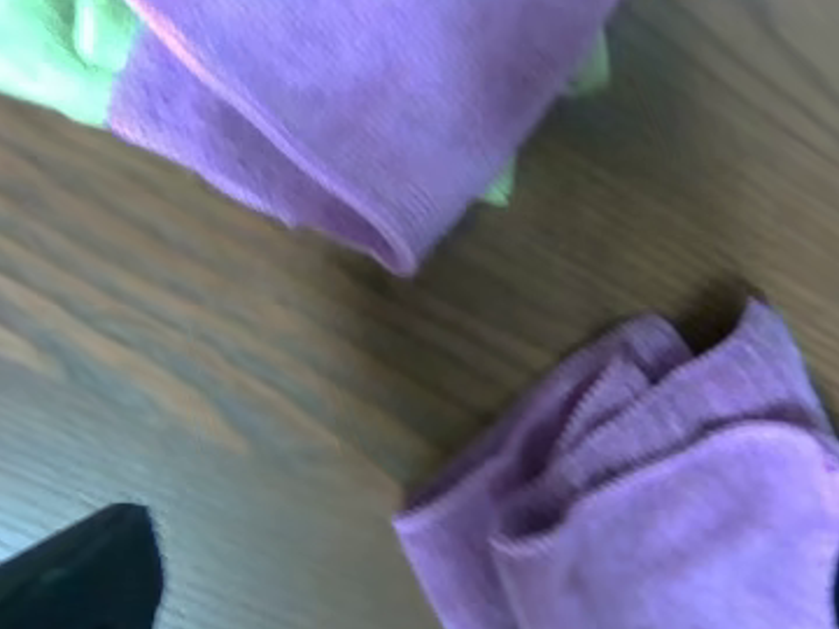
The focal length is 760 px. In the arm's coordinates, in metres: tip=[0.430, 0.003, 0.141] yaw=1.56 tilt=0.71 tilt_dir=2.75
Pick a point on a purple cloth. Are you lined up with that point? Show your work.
Purple cloth: pixel (628, 534)
Spot straight below the gripper: (343, 473)
Offset right in the picture ≈ 0.082 m
Offset up in the picture ≈ -0.018 m
Picture right, in the arm's axes = (cos(yaw), sin(yaw)) = (cos(1.56), sin(1.56)) = (0.011, 1.000)
Picture up, in the arm's axes = (-sin(yaw), cos(yaw)) = (-1.000, 0.011)
Move = offset right × picture right + offset up × picture up = 0.082 × (0.011, 1.000) + (-0.018) × (-1.000, 0.011) = (0.019, 0.082) m
Goal = tip + move = (0.430, 0.003) + (0.019, 0.082) = (0.449, 0.085) m
Length of the move = √(0.019² + 0.082²) = 0.084 m
Lined up (within 0.02 m)? 0.084 ≥ 0.02, so no
